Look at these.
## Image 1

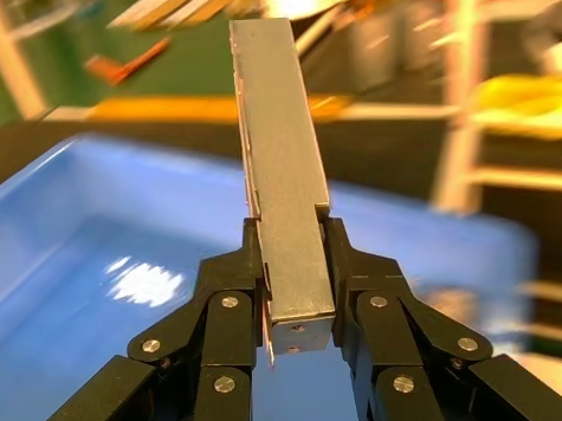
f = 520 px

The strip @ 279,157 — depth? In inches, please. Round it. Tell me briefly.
It's 7 inches away.
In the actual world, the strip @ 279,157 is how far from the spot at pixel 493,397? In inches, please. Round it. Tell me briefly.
roughly 4 inches
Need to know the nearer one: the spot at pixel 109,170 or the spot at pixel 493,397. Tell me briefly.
The nearer one is the spot at pixel 493,397.
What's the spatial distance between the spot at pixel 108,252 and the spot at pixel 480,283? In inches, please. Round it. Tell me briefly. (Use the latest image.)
Roughly 11 inches.
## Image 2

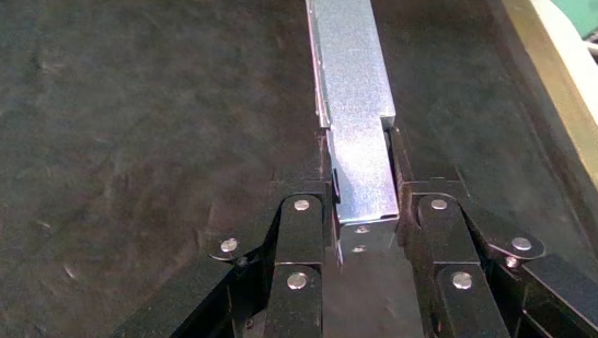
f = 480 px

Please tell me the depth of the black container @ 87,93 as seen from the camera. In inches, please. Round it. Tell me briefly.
Approximately 7 inches.
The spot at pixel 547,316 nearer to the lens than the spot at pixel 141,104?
Yes.
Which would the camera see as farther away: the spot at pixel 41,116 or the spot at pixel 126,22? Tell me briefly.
I think the spot at pixel 126,22.
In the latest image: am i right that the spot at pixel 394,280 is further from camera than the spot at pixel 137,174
Yes.
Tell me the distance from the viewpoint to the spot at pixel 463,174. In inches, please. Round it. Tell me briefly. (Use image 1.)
I'd say 20 inches.
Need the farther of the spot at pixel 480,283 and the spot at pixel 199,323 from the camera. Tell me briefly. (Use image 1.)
the spot at pixel 480,283
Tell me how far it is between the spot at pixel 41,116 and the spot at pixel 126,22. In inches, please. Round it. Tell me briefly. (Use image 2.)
It's about 2 inches.
